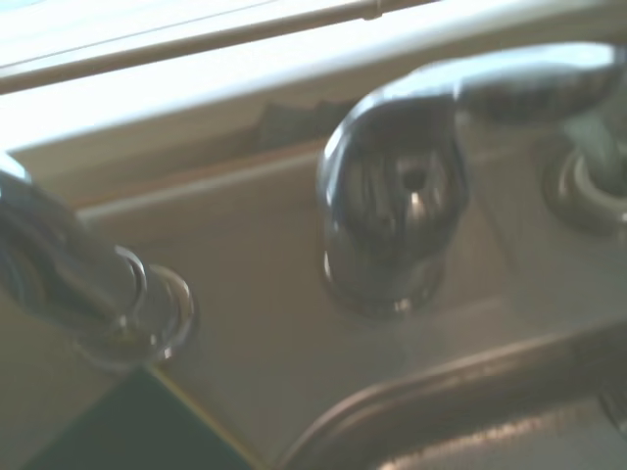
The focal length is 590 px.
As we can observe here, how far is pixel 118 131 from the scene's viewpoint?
15.43 inches

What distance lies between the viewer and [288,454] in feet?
0.700

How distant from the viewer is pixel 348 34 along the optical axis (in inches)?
16.21

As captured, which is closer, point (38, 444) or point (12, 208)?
point (12, 208)

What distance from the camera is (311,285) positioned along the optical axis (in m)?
0.240

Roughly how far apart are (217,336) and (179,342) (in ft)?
0.047

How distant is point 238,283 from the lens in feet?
0.793

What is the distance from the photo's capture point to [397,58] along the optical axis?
0.408 meters

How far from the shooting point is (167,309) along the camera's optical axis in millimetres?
224

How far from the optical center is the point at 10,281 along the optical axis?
160 millimetres

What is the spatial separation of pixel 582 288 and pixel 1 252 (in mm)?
206

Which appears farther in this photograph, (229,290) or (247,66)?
(247,66)

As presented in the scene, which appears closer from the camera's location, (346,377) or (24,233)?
(24,233)

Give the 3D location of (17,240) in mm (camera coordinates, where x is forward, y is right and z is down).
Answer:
(147, -76, 1)

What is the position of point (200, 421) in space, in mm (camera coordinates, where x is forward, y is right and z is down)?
(197, -40, 61)

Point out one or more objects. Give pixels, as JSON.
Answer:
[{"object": "separate lever handle", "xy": [397, 196]}]

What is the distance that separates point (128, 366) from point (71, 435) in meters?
0.033

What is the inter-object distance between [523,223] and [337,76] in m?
0.204
